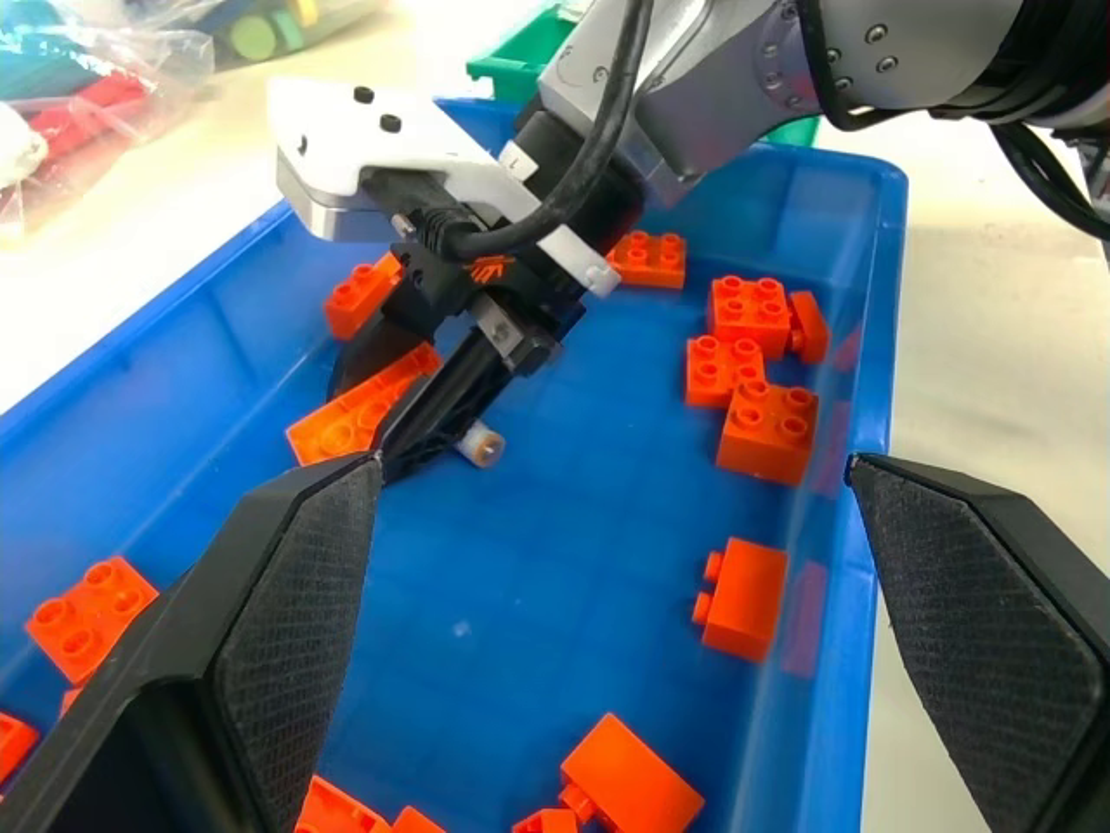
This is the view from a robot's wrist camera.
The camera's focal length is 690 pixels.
If the goal is to get the orange block at <737, 616> farther from the photo's vertical midline, should I tap its left or right side?
Answer:
left
If one arm comes in from the left edge of the photo and another from the right, which arm is farther from the orange block at <737, 616>, right or left?
Answer:
left
